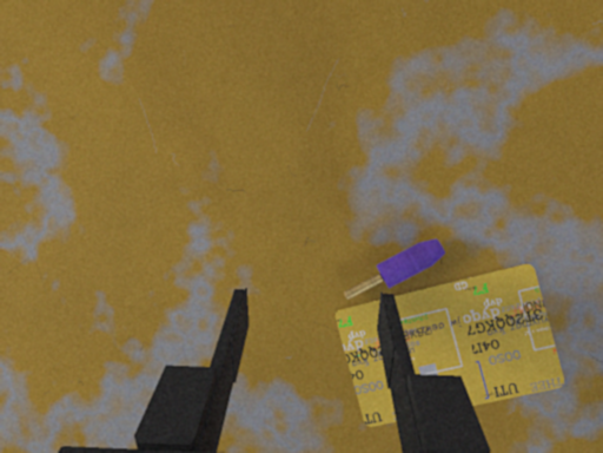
what depth is the plug @ x=402, y=267 at
A rough figure will do.
From the lens, the plug @ x=402, y=267 is about 169 millimeters away.
Tell me the distance between the plug @ x=402, y=267 and the spot at x=481, y=178. A rough figure will do.
The distance of the plug @ x=402, y=267 from the spot at x=481, y=178 is about 51 millimeters.
Looking at this photo, what's the depth of the spot at x=376, y=380? A rough figure will do.
The camera is separated from the spot at x=376, y=380 by 183 millimeters.
How far away does the card @ x=459, y=339 sit from the point where this was shot? A rough figure will do.
The camera's distance to the card @ x=459, y=339 comes out to 178 millimeters.
what is distance of the spot at x=539, y=23 to the camera
A rough figure will do.
In camera coordinates, the spot at x=539, y=23 has a depth of 169 millimeters.
In this picture, how far from the camera is the spot at x=81, y=262? A rough figure will do.
The camera's distance to the spot at x=81, y=262 comes out to 198 millimeters.
